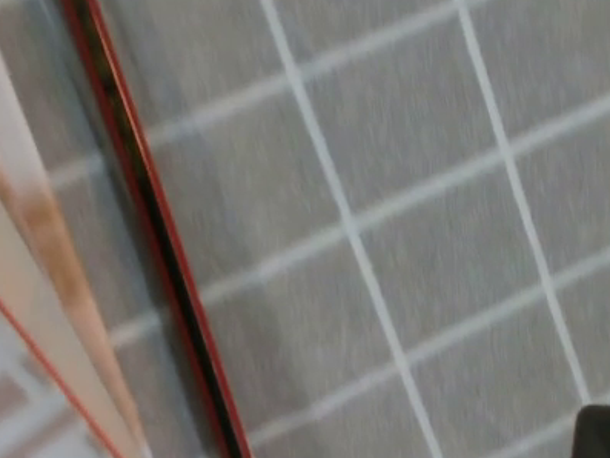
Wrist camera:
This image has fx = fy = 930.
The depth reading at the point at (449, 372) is 24.9 cm.
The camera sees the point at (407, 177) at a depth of 23.9 cm.
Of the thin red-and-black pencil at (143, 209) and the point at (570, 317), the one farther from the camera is the point at (570, 317).
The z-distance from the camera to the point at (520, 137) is 24.6 cm.
